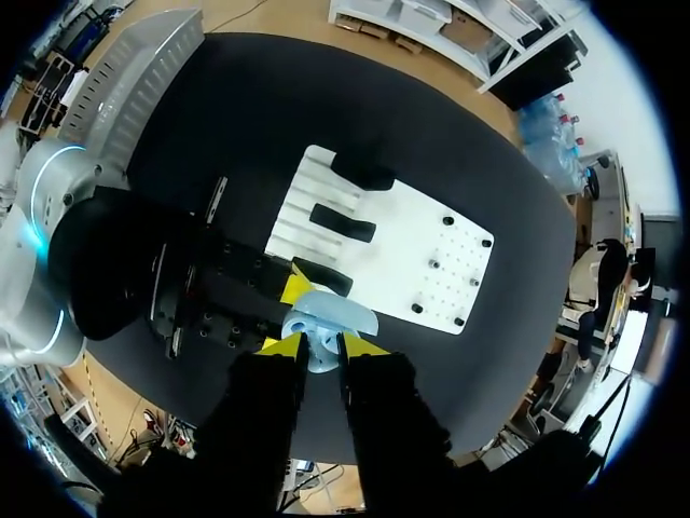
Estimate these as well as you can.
(1) Give me the range from the camera to the small light-blue earbud @ x=320, y=352. In inches, please.
Solution: Approximately 4.8 inches.
(2) Please report how much more distance separates the camera from pixel x=391, y=216 than from the case @ x=329, y=315. In inches, please.
Solution: Pixel x=391, y=216 sits 5.8 inches further back.
(3) Range to pixel x=266, y=167 in inches?
Solution: That's 9.9 inches.
(4) How far are the case @ x=329, y=315 and the small light-blue earbud @ x=320, y=352 from each other in inches?
Solution: Roughly 1.0 inches in a straight line.
